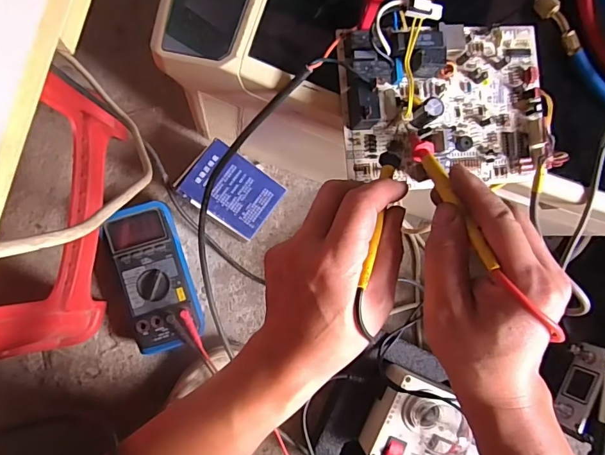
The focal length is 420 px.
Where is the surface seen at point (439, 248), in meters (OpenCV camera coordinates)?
(0.078, 0.012, 0.247)

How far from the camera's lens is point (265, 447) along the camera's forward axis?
60.3 centimetres

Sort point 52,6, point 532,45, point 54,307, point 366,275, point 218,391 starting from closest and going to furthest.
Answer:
1. point 52,6
2. point 366,275
3. point 218,391
4. point 532,45
5. point 54,307

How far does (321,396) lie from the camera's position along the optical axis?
24.15 inches

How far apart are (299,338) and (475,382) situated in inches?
4.11

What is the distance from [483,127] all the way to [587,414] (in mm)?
379

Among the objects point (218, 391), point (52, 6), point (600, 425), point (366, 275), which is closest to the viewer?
point (52, 6)

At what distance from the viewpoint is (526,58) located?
14.00 inches

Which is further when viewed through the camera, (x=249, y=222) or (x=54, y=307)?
(x=249, y=222)

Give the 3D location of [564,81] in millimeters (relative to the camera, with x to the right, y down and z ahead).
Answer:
(220, -123, 371)

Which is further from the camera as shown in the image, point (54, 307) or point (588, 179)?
point (54, 307)

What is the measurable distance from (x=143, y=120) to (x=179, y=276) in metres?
0.229

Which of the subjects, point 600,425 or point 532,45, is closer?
point 532,45

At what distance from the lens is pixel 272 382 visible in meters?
0.263

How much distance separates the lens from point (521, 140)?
1.145 feet

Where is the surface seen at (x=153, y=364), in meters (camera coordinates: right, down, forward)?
(-0.212, 0.195, 0.583)

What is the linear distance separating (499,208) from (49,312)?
0.436m

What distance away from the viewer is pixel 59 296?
43.9 centimetres

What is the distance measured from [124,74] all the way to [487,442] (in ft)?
2.012

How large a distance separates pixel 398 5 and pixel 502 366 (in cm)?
24.0

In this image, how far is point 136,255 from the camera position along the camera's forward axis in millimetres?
549

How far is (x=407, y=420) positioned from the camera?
53.8 cm

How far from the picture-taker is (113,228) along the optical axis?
0.544 meters
